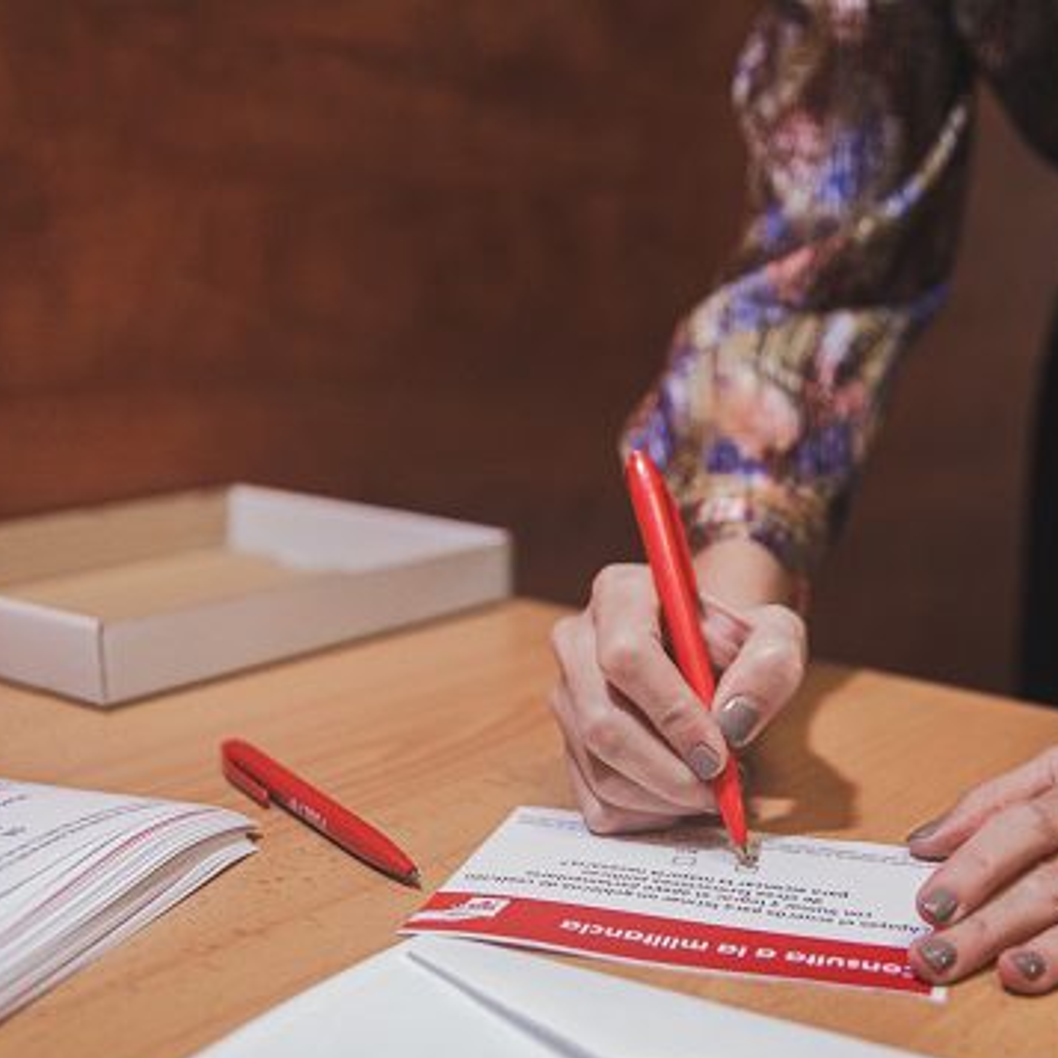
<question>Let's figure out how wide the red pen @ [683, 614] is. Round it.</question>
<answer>1 centimeter, roughly.</answer>
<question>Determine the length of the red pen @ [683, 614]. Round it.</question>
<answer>That's around 14 centimeters.</answer>
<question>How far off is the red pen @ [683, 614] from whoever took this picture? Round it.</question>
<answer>Its depth is about 72 centimeters.</answer>
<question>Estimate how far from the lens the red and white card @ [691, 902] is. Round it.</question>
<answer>About 66 centimeters from the camera.</answer>
